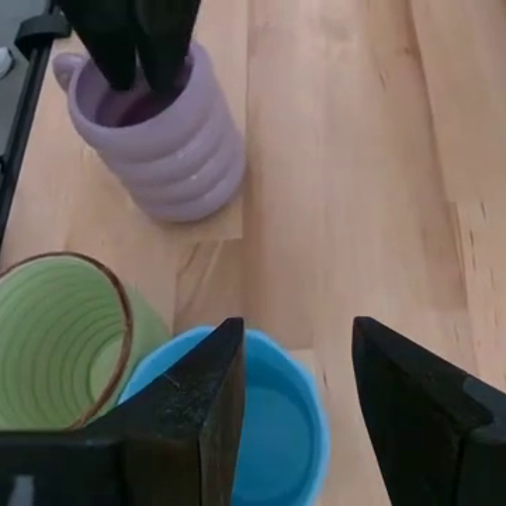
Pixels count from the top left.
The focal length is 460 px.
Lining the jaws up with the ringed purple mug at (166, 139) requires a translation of 2.5 inches to the left and 1.1 inches up.
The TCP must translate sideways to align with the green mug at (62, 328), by 4.8 inches to the left.
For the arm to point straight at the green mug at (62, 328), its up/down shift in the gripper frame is 2.8 inches down.
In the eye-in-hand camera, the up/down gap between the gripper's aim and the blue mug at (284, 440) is 5.3 inches down.
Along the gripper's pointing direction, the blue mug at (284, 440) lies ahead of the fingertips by 4.4 inches.
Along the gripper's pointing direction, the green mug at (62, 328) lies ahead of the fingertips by 5.0 inches.
